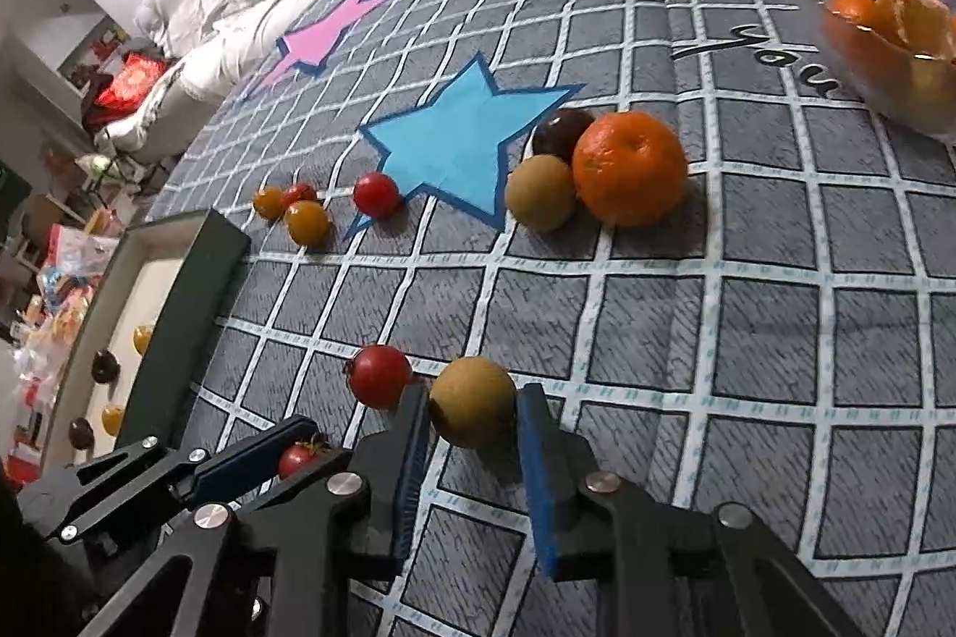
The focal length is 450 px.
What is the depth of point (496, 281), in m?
0.161
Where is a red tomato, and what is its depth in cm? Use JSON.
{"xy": [378, 373], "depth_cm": 14.1}
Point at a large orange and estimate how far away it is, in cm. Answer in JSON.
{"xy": [627, 163], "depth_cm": 12.5}
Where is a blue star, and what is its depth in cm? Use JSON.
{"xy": [443, 147], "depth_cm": 21.2}
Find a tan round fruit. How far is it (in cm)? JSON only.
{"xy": [471, 395], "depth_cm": 11.8}
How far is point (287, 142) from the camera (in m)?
0.304
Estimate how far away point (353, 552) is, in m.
0.065
